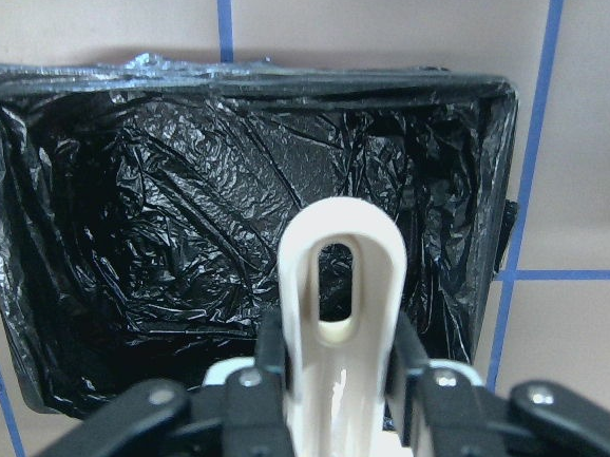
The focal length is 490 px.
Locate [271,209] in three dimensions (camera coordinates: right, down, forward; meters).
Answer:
(-0.026, -0.015, 0.383)

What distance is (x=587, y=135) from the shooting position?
37.7cm

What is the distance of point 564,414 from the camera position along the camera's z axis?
97 mm

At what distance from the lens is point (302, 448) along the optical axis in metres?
0.162

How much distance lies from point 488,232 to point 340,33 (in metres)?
0.172

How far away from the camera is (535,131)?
0.375m

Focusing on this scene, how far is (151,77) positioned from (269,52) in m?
0.125

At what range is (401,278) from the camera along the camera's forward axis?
0.122 meters

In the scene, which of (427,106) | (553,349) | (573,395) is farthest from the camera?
(553,349)

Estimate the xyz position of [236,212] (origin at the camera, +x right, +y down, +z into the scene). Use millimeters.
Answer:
(-53, -12, 382)

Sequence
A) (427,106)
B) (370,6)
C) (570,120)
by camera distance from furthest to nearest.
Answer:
1. (570,120)
2. (370,6)
3. (427,106)

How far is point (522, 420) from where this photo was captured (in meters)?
0.102

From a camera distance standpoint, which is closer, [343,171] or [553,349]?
[343,171]

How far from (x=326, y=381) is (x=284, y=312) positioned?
0.041 m

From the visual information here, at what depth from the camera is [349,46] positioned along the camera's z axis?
0.350m

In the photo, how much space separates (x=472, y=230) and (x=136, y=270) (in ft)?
0.847

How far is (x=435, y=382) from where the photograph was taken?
0.347 ft

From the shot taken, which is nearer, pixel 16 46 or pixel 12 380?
pixel 16 46

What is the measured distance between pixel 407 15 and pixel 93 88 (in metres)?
0.217

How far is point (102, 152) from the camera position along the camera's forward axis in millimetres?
348

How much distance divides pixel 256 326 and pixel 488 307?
0.672 ft

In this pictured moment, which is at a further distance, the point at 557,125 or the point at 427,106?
the point at 557,125

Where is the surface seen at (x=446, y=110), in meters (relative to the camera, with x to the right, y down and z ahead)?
(0.086, -0.072, 0.299)
